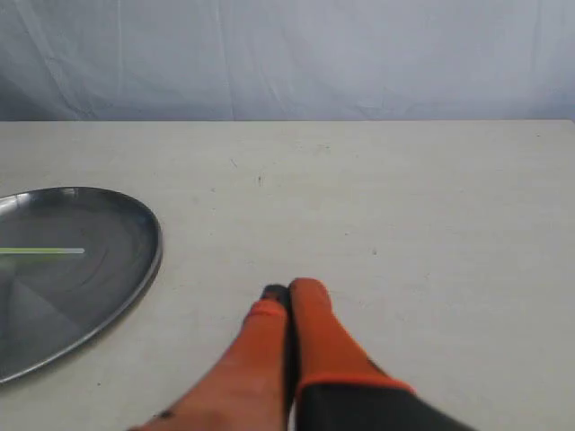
[request] need distance the spot at (281,88) to the spot at (218,60)
Use centimetres. Roughly is fine. Tell me briefly.
[reply] Close to 10cm.
[request] the depth at the spot at (445,145), in centimetres? Roughly is fine. Tell me briefly.
[reply] About 61cm.
[request] How far is the spot at (199,18) from where the picture was taken, in centimetres? Roughly is fine. Tell me briefly.
[reply] It's 64cm away.
